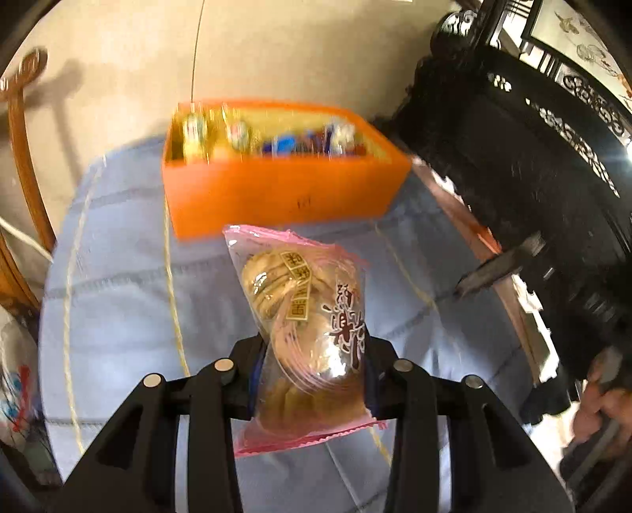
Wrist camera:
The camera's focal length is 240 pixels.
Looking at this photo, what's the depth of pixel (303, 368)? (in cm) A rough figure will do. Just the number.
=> 9
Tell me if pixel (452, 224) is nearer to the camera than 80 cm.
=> yes
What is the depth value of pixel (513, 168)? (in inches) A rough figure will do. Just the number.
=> 15
